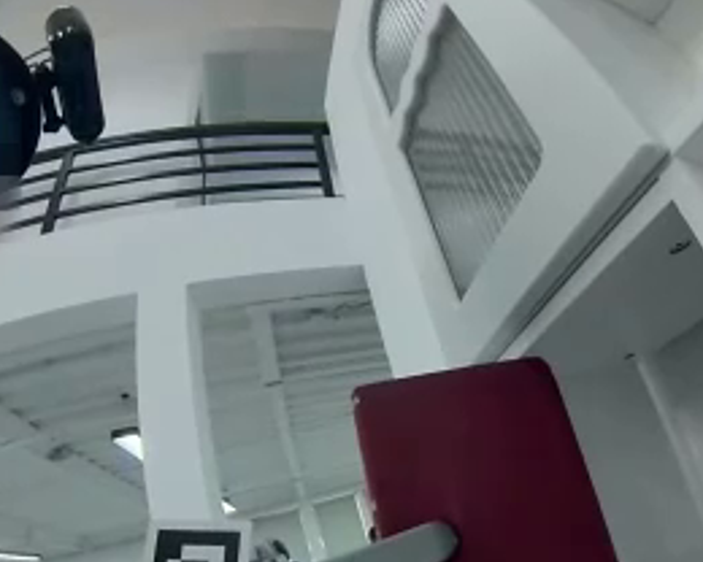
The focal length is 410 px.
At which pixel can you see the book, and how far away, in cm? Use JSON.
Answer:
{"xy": [482, 487], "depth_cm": 24.0}

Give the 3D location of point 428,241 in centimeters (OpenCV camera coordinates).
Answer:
(8.0, -4.4, 45.1)

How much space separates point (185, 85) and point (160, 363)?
2687 millimetres

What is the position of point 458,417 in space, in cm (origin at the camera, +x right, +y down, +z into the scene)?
(7.3, 9.6, 27.6)

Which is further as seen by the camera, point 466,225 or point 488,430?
point 466,225

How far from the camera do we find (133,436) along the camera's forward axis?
8.445 ft

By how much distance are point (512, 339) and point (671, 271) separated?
0.14 meters

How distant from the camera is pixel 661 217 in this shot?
180 mm

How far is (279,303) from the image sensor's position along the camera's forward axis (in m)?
2.16

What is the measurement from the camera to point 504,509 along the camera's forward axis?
0.747 feet

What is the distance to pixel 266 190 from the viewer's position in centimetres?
253.3

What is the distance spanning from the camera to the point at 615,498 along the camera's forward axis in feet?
0.98

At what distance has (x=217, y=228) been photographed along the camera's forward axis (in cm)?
203.3

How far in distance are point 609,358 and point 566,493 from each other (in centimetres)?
19.1

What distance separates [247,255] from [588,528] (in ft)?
6.12

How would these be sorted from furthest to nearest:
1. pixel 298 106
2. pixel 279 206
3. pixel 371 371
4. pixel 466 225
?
pixel 298 106, pixel 371 371, pixel 279 206, pixel 466 225

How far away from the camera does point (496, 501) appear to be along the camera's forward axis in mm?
232

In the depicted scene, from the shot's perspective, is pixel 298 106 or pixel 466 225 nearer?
pixel 466 225
